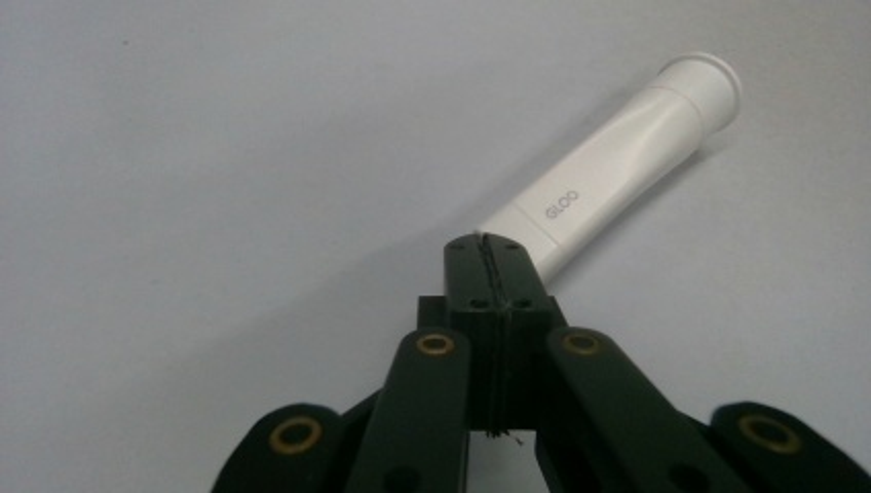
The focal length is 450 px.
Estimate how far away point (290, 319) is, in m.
0.117
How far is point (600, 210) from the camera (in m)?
0.098
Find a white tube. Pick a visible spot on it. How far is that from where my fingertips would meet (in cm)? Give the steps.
Where the fingertips would meet: pixel (474, 276), depth ≈ 11.4 cm
White tube: pixel (617, 171), depth ≈ 9.9 cm
Ahead = object depth − fingertip depth = 9.9 − 11.4 = -1.5 cm
Right of the fingertips ≈ 3.1 cm
Down from the fingertips ≈ -2.4 cm
Straight-line distance = √(ahead² + right² + down²) = √((-1.5)² + 3.1² + (-2.4)²) = 4.2 cm
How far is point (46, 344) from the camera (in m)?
0.111
